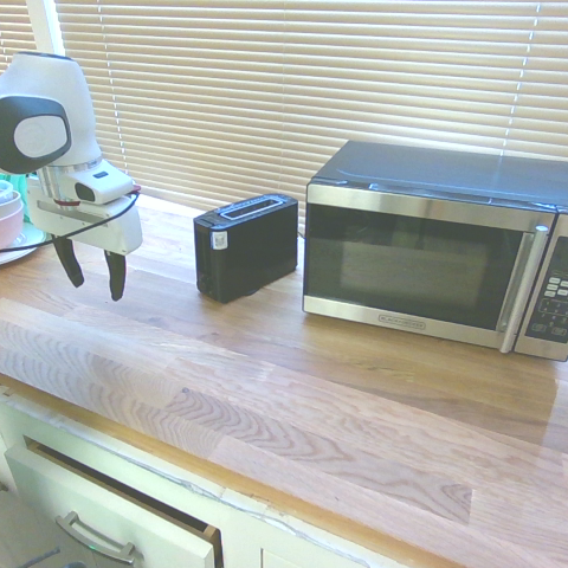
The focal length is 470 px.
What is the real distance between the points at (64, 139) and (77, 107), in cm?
5.4
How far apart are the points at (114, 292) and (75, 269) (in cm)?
9.0
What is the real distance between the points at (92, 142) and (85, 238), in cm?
13.8
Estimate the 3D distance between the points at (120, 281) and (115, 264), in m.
0.04
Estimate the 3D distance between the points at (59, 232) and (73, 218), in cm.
5.0
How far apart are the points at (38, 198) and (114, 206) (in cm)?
15.5
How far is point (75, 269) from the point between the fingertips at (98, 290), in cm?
5.1
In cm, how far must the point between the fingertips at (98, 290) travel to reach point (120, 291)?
5.1
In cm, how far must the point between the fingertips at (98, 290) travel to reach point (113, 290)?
5.2
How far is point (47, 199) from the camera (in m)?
0.68
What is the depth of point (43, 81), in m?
0.55
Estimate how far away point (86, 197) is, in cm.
61.6
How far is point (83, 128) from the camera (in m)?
0.60
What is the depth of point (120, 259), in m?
0.70
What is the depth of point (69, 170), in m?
0.61
